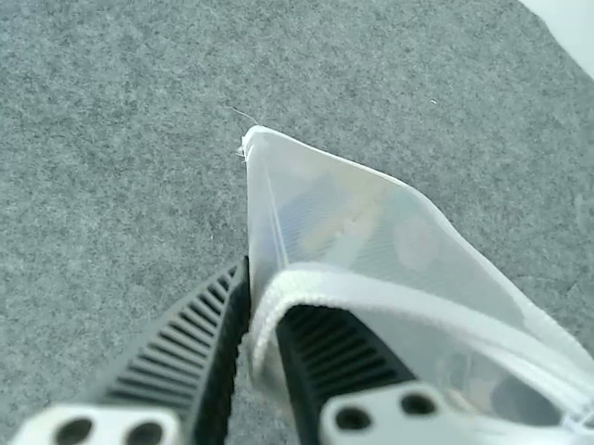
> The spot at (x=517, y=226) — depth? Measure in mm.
The camera is separated from the spot at (x=517, y=226) by 300mm.
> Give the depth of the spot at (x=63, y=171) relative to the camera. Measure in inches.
The spot at (x=63, y=171) is at a depth of 9.9in.
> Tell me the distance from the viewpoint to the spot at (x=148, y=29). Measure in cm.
The camera sees the spot at (x=148, y=29) at a depth of 28.0cm.
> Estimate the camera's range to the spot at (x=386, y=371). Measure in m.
The spot at (x=386, y=371) is at a depth of 0.083m.
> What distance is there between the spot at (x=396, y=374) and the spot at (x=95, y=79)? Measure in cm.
Taking depth into account, the spot at (x=396, y=374) and the spot at (x=95, y=79) are 26.5cm apart.
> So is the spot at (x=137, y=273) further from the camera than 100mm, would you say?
yes
